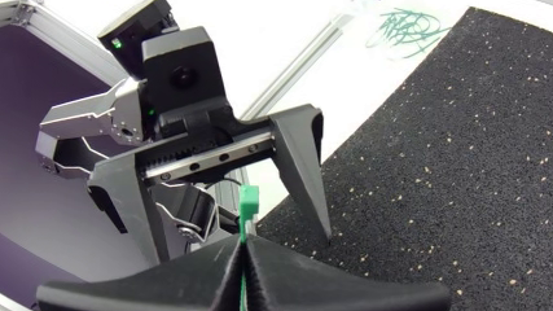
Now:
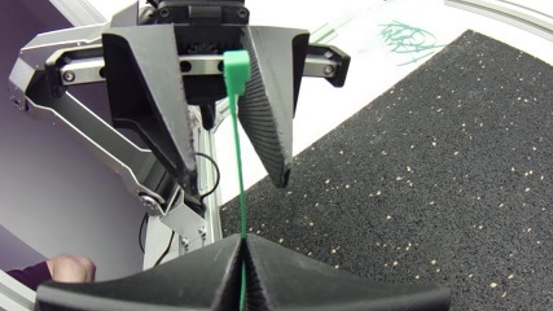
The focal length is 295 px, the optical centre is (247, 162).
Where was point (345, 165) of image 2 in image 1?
[366, 171]
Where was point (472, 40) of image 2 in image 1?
[475, 19]
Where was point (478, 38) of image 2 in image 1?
[481, 15]
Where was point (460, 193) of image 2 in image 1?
[477, 190]
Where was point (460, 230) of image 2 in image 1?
[479, 228]
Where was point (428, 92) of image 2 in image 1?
[438, 84]
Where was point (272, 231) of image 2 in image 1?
[305, 244]
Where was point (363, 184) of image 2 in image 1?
[385, 190]
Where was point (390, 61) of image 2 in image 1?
[398, 54]
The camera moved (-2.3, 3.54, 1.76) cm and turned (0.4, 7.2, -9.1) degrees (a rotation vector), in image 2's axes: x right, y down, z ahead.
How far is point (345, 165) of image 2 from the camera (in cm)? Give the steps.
Match in image 1: (366, 171)
Lens distortion: too large to triangulate
Estimated depth ≈ 40.8 cm
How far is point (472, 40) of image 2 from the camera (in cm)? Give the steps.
Match in image 1: (475, 19)
Lens distortion: too large to triangulate
Estimated depth ≈ 37.2 cm
